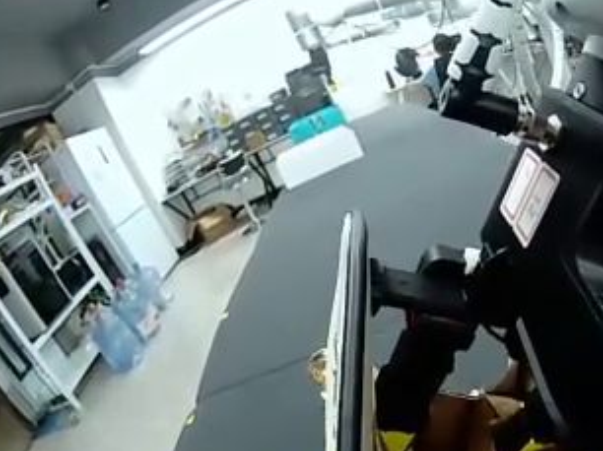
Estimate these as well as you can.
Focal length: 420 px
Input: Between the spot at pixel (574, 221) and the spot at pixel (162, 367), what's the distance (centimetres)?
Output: 297
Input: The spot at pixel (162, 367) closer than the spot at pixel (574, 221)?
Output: Nope.
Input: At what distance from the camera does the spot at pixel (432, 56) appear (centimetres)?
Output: 475
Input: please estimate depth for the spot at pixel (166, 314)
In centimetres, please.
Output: 367
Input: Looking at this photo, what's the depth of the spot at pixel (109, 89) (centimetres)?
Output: 532
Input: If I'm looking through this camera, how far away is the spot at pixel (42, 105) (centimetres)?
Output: 498
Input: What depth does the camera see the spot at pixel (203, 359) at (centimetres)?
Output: 252
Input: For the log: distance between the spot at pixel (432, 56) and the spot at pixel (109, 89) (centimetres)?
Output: 431
